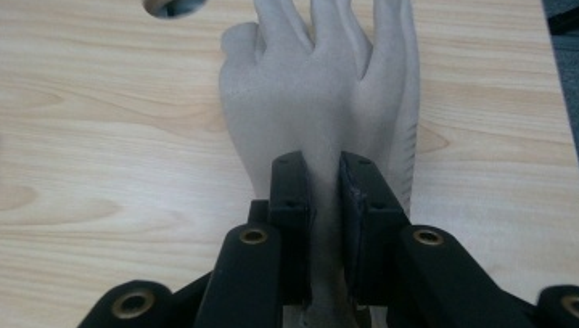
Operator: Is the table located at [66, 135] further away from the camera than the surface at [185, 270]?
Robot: yes
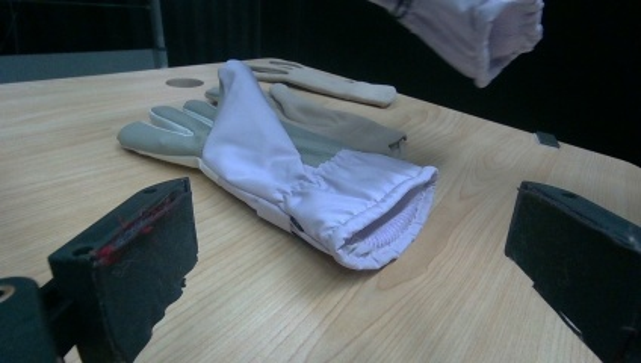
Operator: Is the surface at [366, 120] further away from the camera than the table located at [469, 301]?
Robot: yes
